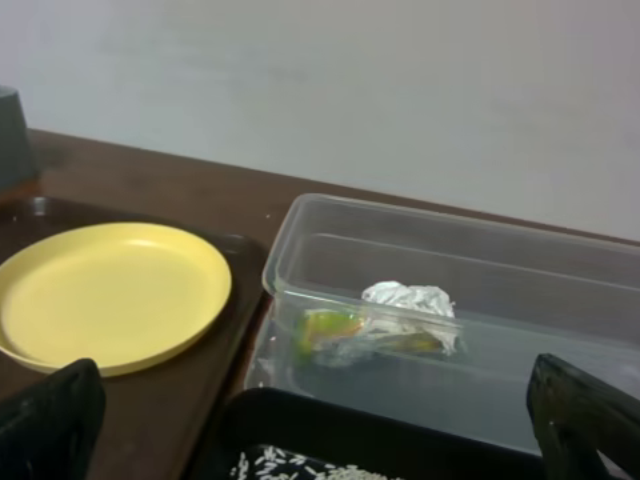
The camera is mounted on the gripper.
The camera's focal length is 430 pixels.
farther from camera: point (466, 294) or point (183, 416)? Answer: Point (466, 294), I'd say.
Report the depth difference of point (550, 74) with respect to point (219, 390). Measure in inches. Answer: 8.8 inches farther.
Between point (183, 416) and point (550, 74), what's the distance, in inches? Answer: It's about 20.9 inches.
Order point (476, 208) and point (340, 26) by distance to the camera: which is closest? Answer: Point (340, 26), it seems.
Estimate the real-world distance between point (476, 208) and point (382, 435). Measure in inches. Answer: Somewhere around 17.0 inches.
